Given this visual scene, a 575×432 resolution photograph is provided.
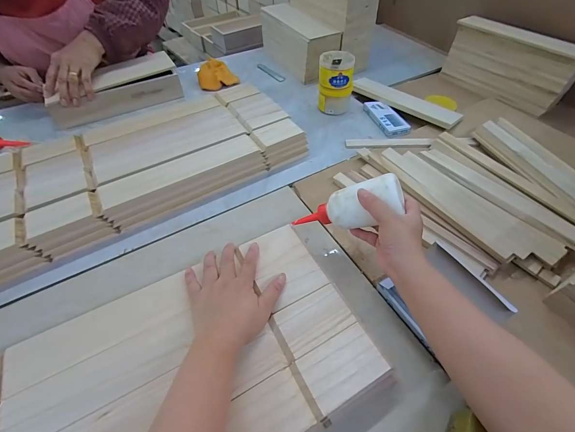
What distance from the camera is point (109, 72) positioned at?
695mm

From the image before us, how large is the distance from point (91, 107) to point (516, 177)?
0.91 metres

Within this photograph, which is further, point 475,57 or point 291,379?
point 475,57

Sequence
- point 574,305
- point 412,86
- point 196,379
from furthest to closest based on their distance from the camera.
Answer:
point 412,86, point 574,305, point 196,379

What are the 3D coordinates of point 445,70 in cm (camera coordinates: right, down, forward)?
(48.0, -43.9, 87.0)

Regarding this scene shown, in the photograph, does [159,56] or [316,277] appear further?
[159,56]

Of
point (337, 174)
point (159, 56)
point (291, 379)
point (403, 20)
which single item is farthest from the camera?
point (403, 20)

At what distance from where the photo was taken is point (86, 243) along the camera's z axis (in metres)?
0.48

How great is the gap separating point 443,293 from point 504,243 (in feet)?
0.74

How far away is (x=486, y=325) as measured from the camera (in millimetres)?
254

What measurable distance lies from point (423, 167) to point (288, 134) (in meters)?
0.26

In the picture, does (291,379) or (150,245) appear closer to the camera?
(291,379)

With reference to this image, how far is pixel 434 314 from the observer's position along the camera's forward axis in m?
0.28

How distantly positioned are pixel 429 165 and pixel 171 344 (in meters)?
0.50

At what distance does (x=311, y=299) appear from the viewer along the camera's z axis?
0.37 m

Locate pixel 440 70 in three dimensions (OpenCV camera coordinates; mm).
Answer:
(461, -436, 863)

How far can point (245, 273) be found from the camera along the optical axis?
1.234 ft

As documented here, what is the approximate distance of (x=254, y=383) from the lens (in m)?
0.30

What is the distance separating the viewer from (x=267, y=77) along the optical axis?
33.74 inches

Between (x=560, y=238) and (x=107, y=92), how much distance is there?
92.4 cm

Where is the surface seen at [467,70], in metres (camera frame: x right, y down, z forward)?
(0.519, -0.418, 0.826)

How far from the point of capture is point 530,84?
0.71 metres

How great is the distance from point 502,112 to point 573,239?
454 millimetres
